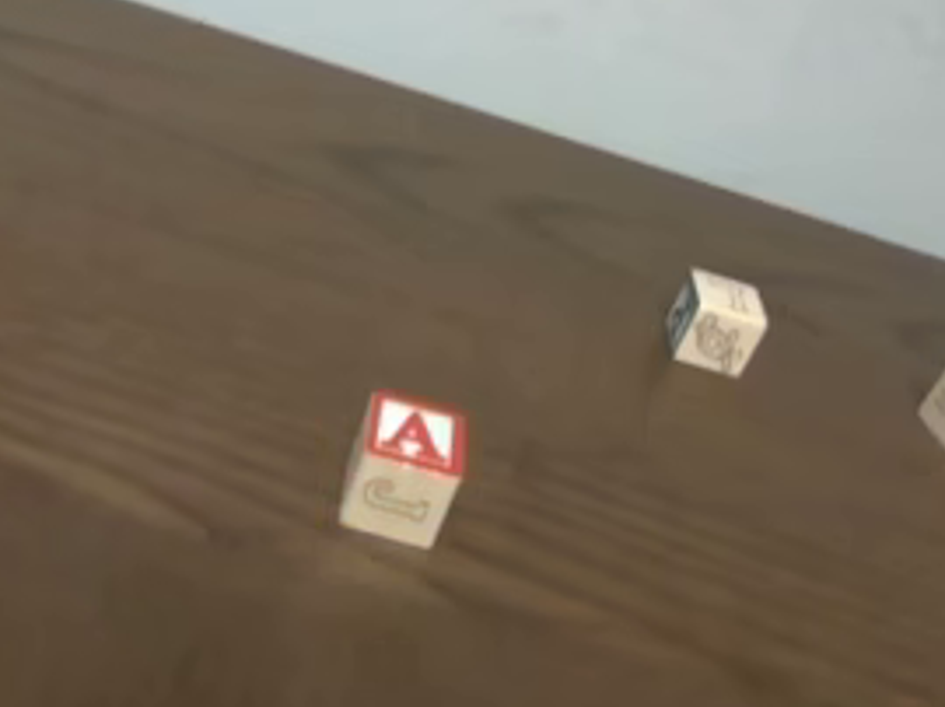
Operator: What would you say the width of the white block near <719, 316> is? Use cm. Tell me briefly.
Robot: Around 3.9 centimetres across.
